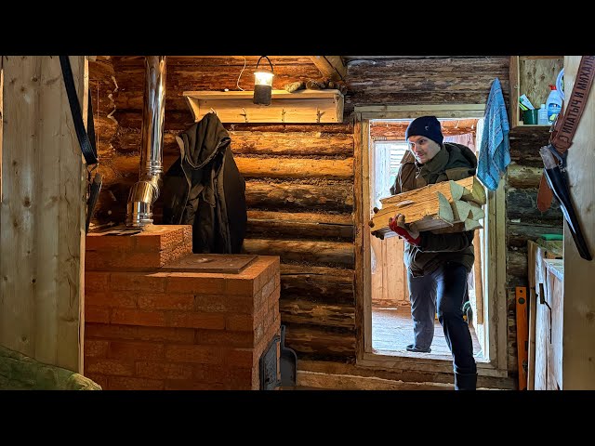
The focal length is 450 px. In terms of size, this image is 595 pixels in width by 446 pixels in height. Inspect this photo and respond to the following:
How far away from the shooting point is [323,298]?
4.36 meters

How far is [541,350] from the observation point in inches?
134

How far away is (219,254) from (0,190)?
2360mm

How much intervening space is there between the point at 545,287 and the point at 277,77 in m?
2.91

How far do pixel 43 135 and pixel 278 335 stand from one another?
2.39m

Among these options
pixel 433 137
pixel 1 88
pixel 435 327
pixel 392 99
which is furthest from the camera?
pixel 435 327

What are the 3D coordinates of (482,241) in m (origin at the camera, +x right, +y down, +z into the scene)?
(1.82, 0.18, 4.46)

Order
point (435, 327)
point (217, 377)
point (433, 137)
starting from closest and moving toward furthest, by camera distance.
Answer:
point (217, 377), point (433, 137), point (435, 327)

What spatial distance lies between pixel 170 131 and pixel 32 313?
302 centimetres

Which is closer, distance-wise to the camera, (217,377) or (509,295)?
(217,377)

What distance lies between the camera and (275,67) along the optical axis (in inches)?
170

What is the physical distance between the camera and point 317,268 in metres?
4.35

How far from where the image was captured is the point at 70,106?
1708 millimetres

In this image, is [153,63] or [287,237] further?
[287,237]

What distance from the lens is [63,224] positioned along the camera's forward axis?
1763mm

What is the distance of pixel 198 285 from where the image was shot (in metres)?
2.79

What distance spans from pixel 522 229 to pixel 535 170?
0.54 meters

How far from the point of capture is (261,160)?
14.4 feet

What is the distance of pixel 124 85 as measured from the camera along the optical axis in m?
4.49

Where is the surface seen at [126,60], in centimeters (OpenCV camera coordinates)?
(-167, -159, 445)

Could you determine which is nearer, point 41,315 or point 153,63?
point 41,315

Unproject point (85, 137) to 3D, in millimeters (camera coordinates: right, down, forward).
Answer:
(-800, -321, 1710)

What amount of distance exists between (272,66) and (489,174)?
2.23 meters
